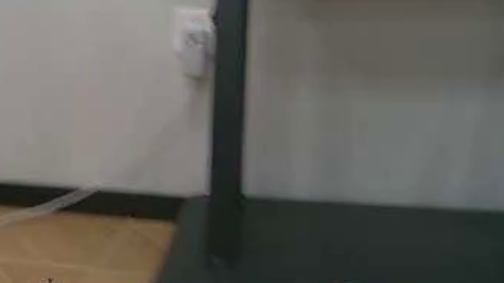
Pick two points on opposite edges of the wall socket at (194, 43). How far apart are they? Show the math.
Real size: about 12.9 cm
Edges: (194, 8), (194, 76)
Size in the image = 76 - 8 = 68 px
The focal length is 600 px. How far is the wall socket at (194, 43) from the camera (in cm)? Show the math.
Depth = focal length * real size / size in the image = 600 * 12.9 / 68 = 113.8 cm
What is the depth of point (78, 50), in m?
1.201
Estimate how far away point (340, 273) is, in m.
0.870
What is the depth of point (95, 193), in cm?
126.9
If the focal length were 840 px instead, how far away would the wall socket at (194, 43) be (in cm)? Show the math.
Depth = focal length * real size / size in the image = 840 * 12.9 / 68 = 159.4 cm
